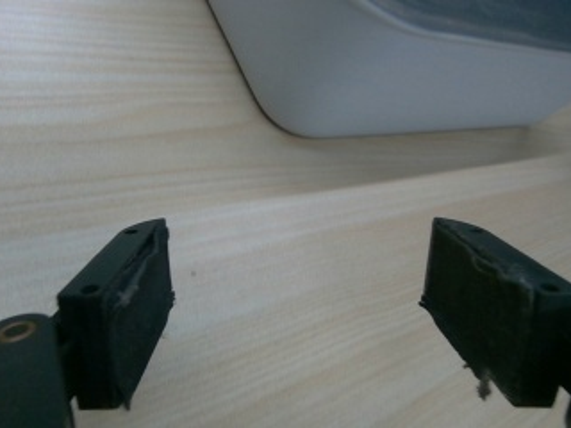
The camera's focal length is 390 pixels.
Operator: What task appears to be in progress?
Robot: Unclear; the open gripper holds nothing.
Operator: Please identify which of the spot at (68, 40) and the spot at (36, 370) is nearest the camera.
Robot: the spot at (36, 370)
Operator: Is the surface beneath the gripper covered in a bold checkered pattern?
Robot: No, the surface has a pale wood-grain pattern rather than a checkered one.
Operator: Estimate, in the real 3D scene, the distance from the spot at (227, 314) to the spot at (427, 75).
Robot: 15 centimetres
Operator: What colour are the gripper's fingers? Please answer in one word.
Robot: Black
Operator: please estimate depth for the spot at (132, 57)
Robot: 19 centimetres
